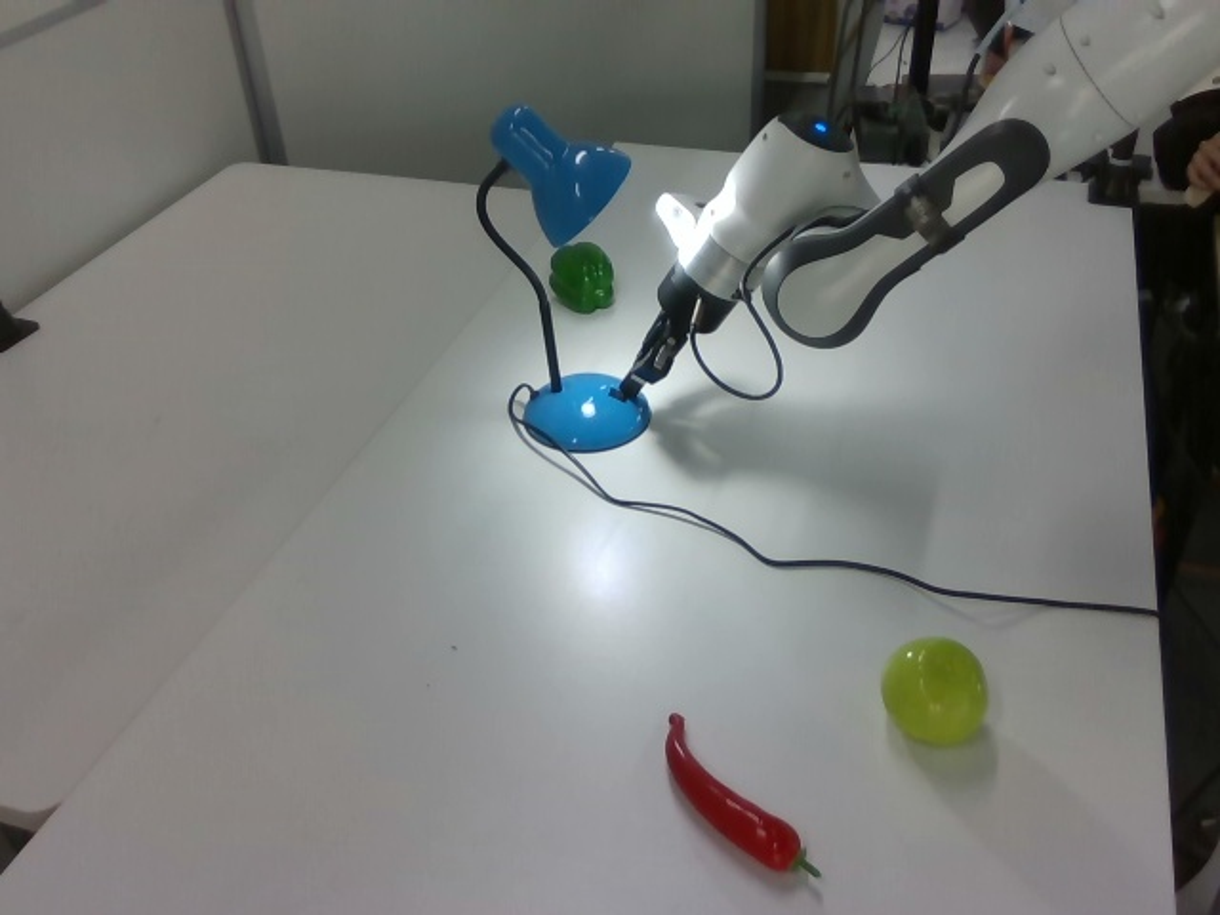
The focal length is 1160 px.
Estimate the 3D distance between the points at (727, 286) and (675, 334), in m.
0.08
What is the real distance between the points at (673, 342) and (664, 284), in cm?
5.8
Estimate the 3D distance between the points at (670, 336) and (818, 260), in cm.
22.6
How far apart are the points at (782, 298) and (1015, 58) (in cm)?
26.0
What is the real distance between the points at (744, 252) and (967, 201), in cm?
22.5
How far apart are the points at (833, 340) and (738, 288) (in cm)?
14.1
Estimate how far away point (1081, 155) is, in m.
0.92
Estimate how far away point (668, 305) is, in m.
1.15
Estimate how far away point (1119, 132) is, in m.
0.91
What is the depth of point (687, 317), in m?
1.14
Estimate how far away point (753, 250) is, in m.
1.08
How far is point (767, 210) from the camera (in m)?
1.04
